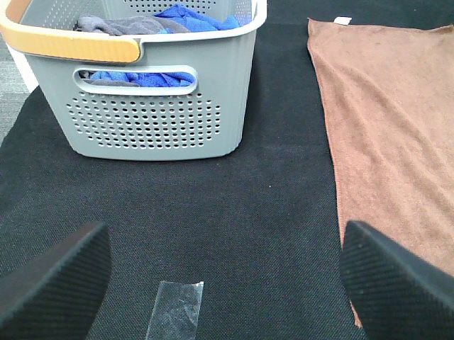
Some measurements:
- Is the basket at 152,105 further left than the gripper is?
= Yes.
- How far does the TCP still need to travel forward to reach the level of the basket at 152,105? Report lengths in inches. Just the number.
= 10.7
